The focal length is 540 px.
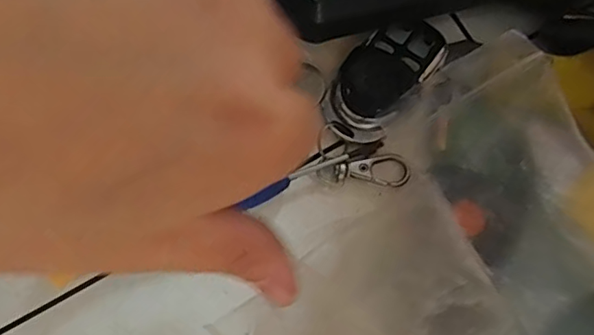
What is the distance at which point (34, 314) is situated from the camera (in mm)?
190

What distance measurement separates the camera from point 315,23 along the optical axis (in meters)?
0.189

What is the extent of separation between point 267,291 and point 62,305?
9.1 cm

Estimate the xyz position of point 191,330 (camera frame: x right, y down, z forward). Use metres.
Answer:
(-0.037, 0.057, 0.190)

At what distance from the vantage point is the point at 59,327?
0.190 m

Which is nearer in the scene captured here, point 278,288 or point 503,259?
point 278,288

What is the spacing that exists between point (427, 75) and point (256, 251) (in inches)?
4.24

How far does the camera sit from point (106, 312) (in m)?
0.191

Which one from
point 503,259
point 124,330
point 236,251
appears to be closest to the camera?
point 236,251

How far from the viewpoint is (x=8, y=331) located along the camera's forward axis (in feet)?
0.614

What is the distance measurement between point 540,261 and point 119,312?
0.463 feet

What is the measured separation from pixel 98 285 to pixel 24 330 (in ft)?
0.093

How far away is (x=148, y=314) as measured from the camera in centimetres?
19.1

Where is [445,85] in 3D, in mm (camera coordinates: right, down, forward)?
(56, -31, 206)

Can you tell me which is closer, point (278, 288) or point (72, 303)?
point (278, 288)

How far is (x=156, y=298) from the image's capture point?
7.59 inches

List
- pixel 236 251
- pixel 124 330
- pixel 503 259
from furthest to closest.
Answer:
pixel 124 330, pixel 503 259, pixel 236 251

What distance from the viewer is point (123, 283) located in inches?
7.64

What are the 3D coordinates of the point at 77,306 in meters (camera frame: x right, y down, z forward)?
(-0.078, 0.049, 0.191)

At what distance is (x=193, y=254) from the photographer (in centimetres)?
12.2

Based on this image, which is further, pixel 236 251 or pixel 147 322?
pixel 147 322
